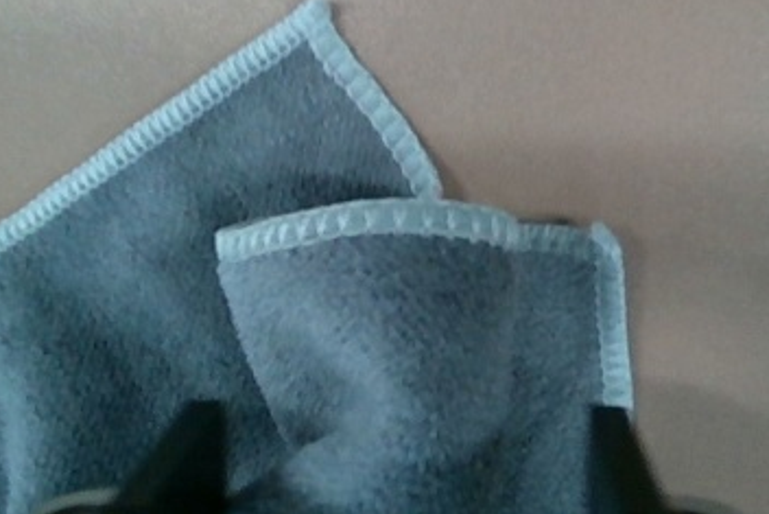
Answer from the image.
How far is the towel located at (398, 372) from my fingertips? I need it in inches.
1.6 in
